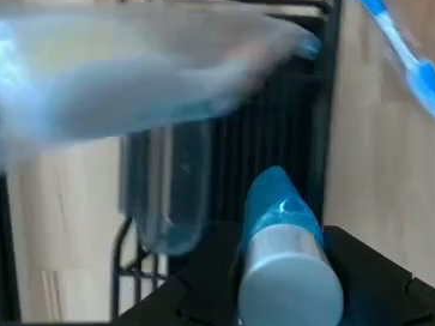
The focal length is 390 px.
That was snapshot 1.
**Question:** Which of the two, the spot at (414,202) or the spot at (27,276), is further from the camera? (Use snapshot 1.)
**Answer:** The spot at (27,276), by depth.

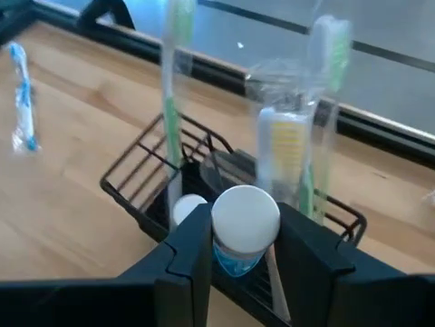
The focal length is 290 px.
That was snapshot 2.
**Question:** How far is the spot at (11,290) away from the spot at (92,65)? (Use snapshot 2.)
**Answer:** My estimate is 42.0 cm.

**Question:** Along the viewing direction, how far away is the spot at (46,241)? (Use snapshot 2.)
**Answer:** Estimated at 27.7 cm.

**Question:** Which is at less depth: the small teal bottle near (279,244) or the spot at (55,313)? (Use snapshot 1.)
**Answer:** The small teal bottle near (279,244) is closest.

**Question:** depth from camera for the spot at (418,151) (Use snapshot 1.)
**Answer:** It's roughly 21.1 cm from the lens.

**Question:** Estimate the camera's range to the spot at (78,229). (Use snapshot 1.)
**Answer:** That's 25.8 cm.

